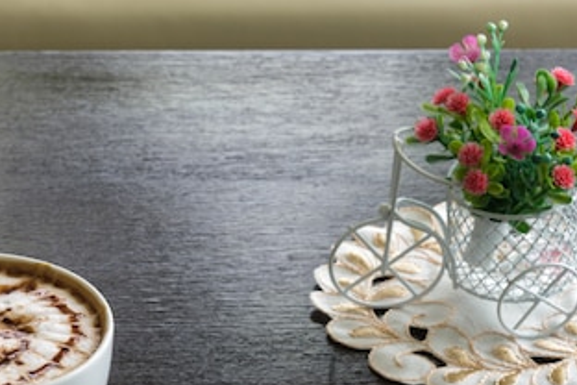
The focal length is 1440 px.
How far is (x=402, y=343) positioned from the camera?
84 cm

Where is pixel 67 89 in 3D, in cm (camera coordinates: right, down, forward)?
(-18, -8, 114)

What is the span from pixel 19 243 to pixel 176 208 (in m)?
0.11

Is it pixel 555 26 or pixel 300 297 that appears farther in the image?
pixel 555 26

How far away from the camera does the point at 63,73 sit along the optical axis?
117 centimetres

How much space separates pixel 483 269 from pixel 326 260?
0.10 m

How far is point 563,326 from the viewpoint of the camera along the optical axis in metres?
0.86

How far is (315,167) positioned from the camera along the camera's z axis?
104 cm

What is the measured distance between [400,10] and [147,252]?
86cm

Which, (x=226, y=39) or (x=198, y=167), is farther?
(x=226, y=39)

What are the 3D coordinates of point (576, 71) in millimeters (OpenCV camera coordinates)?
(238, -100, 1212)

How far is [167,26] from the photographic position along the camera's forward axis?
1.69 m

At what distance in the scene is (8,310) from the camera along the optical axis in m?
0.66

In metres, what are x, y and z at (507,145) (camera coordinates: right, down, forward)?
(0.13, -0.03, 0.83)

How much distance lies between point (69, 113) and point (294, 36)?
63cm

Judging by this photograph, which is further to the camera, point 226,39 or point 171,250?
point 226,39

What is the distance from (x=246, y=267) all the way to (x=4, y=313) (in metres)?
0.28

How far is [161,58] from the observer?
3.95ft

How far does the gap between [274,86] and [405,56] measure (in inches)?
4.9

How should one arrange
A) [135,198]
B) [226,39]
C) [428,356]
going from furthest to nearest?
[226,39] → [135,198] → [428,356]

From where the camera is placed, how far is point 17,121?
109cm

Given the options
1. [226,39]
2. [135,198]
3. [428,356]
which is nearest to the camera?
[428,356]

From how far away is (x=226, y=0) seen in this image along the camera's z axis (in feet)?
5.58
